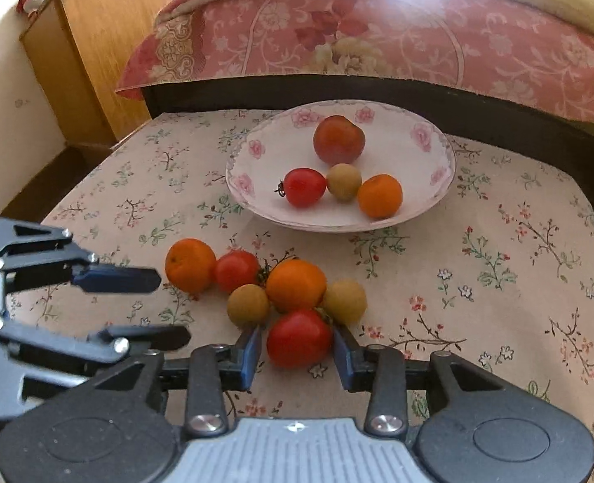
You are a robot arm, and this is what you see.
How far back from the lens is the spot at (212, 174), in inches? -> 11.7 in.
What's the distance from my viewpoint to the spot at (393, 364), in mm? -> 84 mm.
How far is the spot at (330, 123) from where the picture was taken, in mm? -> 239 mm.
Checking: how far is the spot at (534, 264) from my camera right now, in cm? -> 17.0 cm.
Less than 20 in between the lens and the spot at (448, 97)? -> Yep.
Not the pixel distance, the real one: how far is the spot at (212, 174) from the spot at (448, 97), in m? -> 0.250 m.
